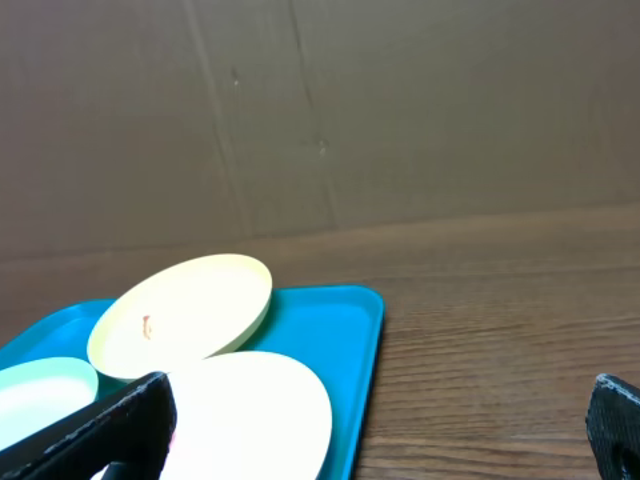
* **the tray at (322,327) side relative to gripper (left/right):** left
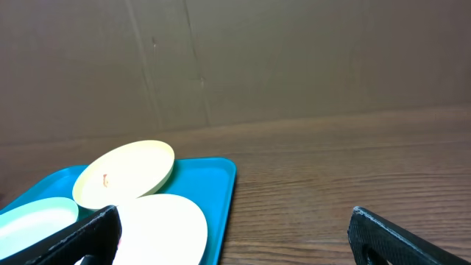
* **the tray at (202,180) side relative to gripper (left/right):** left
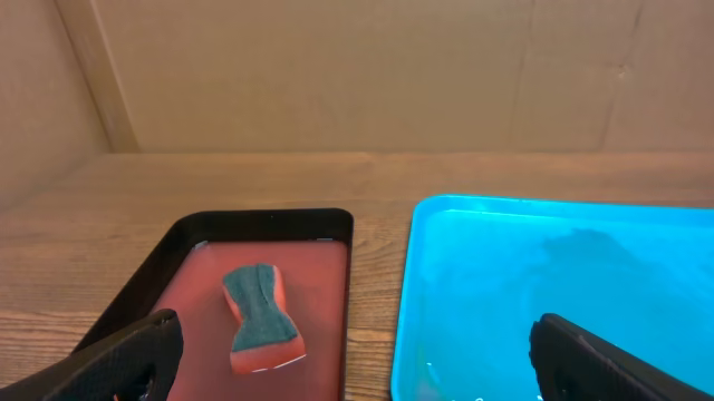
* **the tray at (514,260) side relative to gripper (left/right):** right
